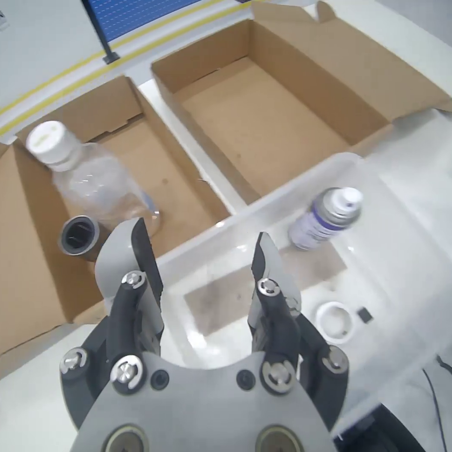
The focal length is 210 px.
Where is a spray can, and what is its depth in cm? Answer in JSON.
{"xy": [335, 209], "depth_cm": 19.0}
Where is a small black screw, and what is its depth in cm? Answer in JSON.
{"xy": [245, 377], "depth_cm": 6.1}
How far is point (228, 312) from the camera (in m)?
0.265
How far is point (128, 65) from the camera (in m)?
1.700
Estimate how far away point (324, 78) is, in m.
0.298
